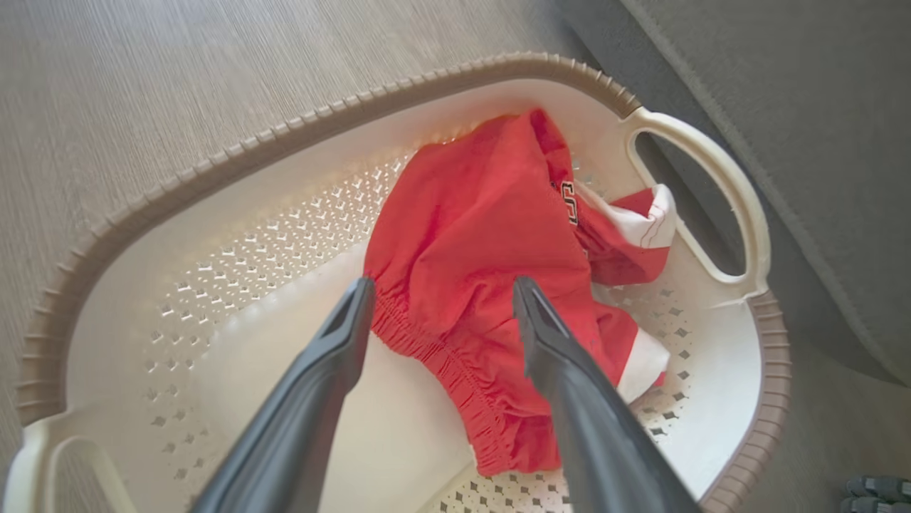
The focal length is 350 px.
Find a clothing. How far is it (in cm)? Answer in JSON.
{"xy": [488, 219], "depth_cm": 18.7}
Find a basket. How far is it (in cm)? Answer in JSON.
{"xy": [219, 246], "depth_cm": 16.3}
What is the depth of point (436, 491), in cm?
23.1
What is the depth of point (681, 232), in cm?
20.7
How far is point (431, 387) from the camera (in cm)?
23.6
